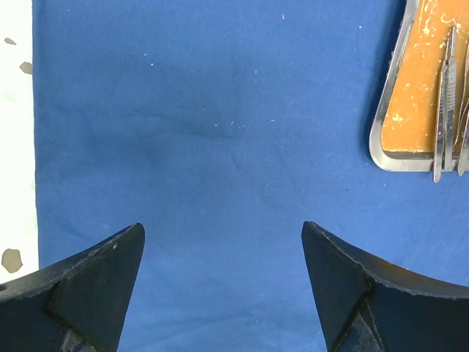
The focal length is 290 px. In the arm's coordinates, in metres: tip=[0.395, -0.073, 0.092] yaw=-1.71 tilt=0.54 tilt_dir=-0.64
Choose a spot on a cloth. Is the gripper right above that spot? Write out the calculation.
Cloth: pixel (206, 121)
Where the gripper would land: (200, 177)
Offset right in the picture ≈ 0.005 m
Offset up in the picture ≈ 0.041 m
Picture right, in the arm's axes = (cos(yaw), sin(yaw)) = (cos(-1.71), sin(-1.71)) = (-0.139, -0.990)
Picture up, in the arm's axes = (-sin(yaw), cos(yaw)) = (0.990, -0.139)
Move = offset right * picture right + offset up * picture up = 0.005 * (-0.139, -0.990) + 0.041 * (0.990, -0.139) = (0.040, -0.011) m
New position = tip + move = (0.395, -0.073) + (0.040, -0.011) = (0.435, -0.084) m
Distance to move = sqrt(0.040^2 + (-0.011)^2) = 0.041 m
Lined up (within 0.02 m)? 0.041 >= 0.02, so no
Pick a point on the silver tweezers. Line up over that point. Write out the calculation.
Silver tweezers: pixel (447, 94)
Where the gripper would land: (200, 177)
Offset right in the picture ≈ 0.215 m
Offset up in the picture ≈ 0.057 m
Picture right, in the arm's axes = (cos(yaw), sin(yaw)) = (cos(-1.71), sin(-1.71)) = (-0.139, -0.990)
Picture up, in the arm's axes = (-sin(yaw), cos(yaw)) = (0.990, -0.139)
Move = offset right * picture right + offset up * picture up = 0.215 * (-0.139, -0.990) + 0.057 * (0.990, -0.139) = (0.027, -0.221) m
New position = tip + move = (0.395, -0.073) + (0.027, -0.221) = (0.422, -0.294) m
Distance to move = sqrt(0.027^2 + (-0.221)^2) = 0.223 m
Lined up already (within 0.02 m)? 0.223 >= 0.02, so no
